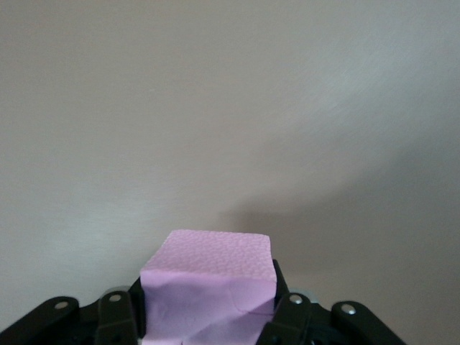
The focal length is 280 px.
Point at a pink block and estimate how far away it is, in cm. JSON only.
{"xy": [208, 282], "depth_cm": 11.6}
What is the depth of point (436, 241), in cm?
23.6
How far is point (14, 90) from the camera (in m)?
0.25
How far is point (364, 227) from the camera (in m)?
0.24
